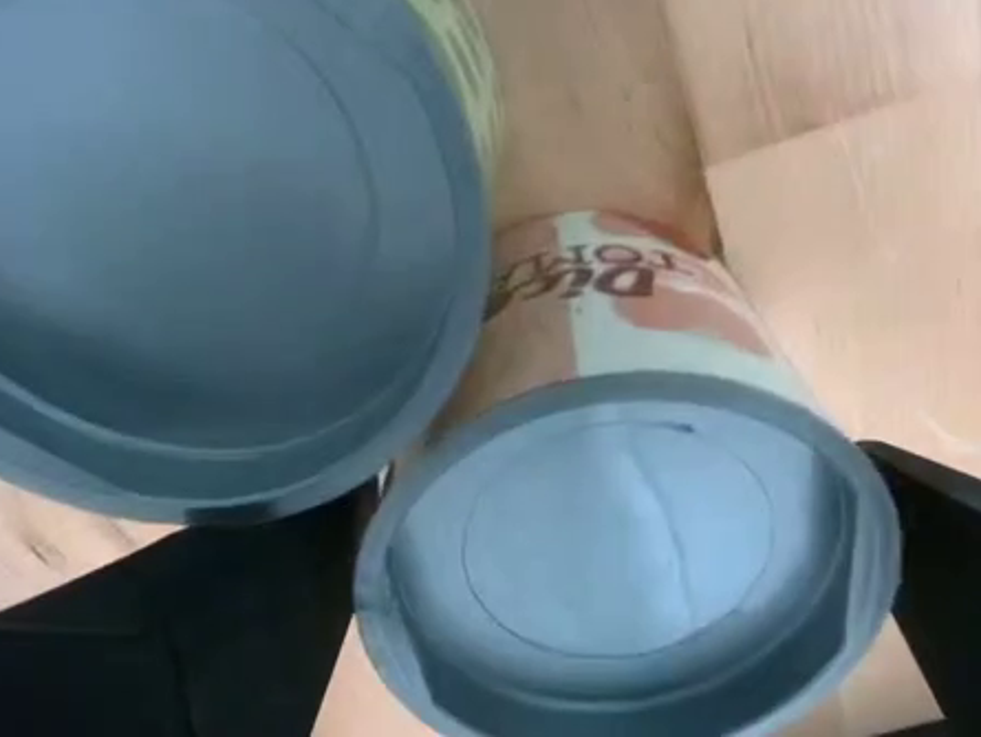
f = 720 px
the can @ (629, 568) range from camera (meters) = 0.09
